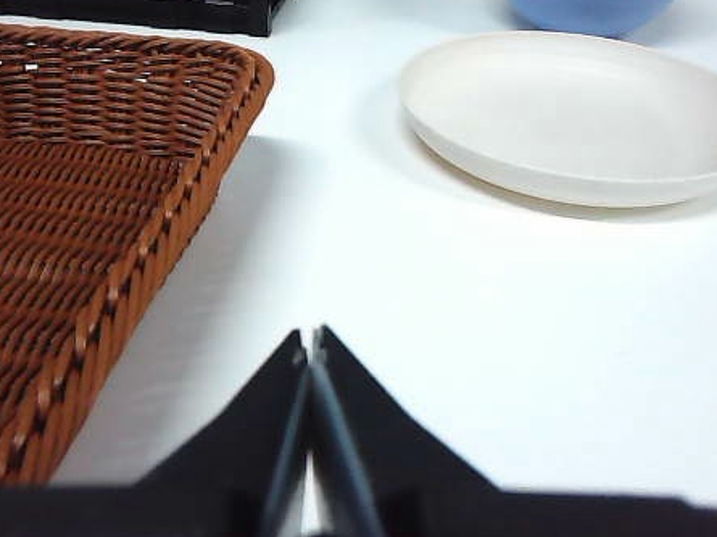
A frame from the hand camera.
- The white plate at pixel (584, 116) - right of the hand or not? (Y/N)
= Y
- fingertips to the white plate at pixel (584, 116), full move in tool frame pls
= right by 16.5 cm, then down by 3.6 cm, then forward by 32.6 cm
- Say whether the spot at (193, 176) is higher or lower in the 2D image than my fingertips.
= higher
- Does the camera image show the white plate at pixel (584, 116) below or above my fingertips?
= above
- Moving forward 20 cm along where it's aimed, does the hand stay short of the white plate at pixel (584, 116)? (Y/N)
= Y
